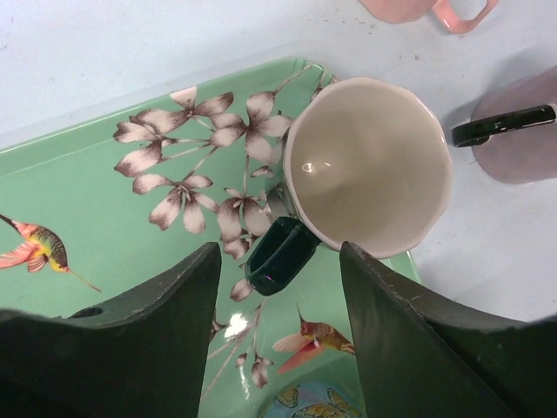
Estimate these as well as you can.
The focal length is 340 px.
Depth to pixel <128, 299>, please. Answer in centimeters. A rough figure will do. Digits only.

9

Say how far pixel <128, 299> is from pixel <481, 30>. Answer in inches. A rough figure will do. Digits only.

14

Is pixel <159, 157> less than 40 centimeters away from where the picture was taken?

Yes.

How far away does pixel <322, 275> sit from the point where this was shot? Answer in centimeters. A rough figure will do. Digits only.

27

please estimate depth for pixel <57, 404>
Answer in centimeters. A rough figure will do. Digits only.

5

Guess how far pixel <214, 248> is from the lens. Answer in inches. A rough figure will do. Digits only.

5

